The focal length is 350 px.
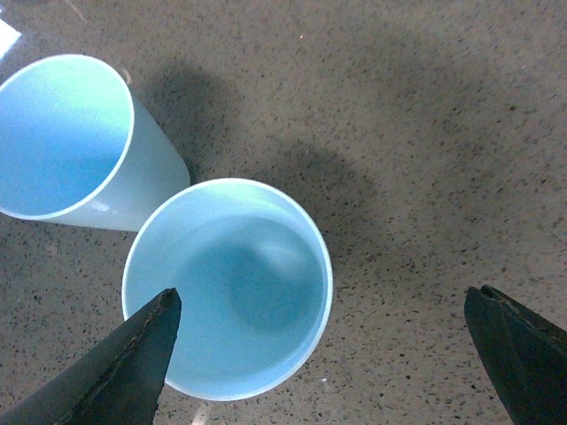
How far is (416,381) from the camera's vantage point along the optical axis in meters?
0.184

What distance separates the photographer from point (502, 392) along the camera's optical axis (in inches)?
3.41

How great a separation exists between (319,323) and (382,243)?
0.329 feet

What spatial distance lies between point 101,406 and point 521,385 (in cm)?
9.0

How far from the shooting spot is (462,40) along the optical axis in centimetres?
22.3

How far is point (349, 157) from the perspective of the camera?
219 mm

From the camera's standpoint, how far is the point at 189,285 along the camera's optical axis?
0.168 meters

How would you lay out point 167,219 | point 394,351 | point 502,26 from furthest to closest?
point 502,26
point 394,351
point 167,219

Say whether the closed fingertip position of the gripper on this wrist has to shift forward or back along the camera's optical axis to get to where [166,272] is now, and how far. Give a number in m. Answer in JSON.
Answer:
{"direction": "forward", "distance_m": 0.052}

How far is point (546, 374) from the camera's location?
74mm

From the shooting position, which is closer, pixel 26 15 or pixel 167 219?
pixel 167 219

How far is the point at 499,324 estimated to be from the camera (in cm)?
8.6

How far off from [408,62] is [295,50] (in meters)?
0.076

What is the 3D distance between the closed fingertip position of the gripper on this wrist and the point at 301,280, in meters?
0.104

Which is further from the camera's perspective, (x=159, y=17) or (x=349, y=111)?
(x=159, y=17)

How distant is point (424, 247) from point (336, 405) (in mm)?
100

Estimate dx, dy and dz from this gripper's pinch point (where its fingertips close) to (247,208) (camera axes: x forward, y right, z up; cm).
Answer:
(6.2, -2.4, 2.6)

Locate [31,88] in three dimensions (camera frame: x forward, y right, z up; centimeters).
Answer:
(16.2, -11.7, 6.0)

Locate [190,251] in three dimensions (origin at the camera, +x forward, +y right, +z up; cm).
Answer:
(16.6, -4.4, -1.7)

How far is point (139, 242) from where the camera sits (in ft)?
0.450

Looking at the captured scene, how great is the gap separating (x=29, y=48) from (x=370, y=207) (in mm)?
300

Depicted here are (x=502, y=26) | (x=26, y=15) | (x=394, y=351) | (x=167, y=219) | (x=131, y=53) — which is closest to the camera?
(x=167, y=219)

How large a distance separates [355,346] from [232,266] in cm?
8.2

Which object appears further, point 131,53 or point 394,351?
point 131,53

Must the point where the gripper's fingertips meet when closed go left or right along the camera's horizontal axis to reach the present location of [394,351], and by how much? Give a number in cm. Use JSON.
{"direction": "right", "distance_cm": 5.2}

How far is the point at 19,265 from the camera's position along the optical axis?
0.240 metres

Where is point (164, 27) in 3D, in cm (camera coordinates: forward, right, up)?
(26.7, -9.1, 14.4)
